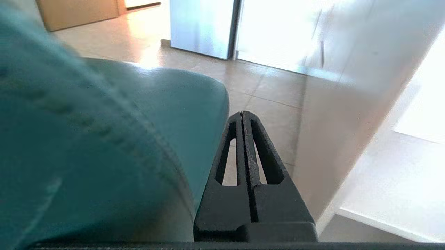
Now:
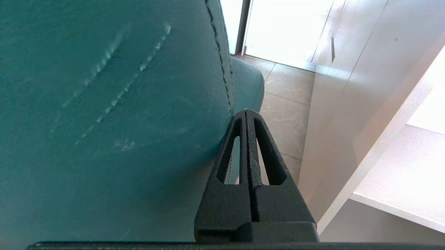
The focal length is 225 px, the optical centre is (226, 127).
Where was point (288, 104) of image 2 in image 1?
[280, 108]
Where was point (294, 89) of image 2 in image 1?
[286, 93]
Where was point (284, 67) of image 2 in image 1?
[276, 70]
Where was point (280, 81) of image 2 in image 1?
[272, 85]
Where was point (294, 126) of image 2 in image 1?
[287, 130]
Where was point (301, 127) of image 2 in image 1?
[294, 131]
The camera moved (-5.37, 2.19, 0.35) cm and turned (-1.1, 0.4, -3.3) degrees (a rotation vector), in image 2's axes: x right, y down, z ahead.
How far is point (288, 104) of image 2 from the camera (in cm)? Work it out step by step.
In image 1: (280, 108)
Lens distortion: small
Without the rotation = (280, 108) rotated by (1.1, -0.4, 3.3) degrees = (280, 107)
Shift in x = 280 − 288 = -8 px, too small to triangulate
Estimated depth ≈ 151.3 cm
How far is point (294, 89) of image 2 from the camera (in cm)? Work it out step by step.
In image 1: (286, 93)
Lens distortion: small
Without the rotation = (286, 93) rotated by (1.1, -0.4, 3.3) degrees = (286, 92)
Shift in x = 286 − 294 = -8 px, too small to triangulate
Estimated depth ≈ 170.2 cm
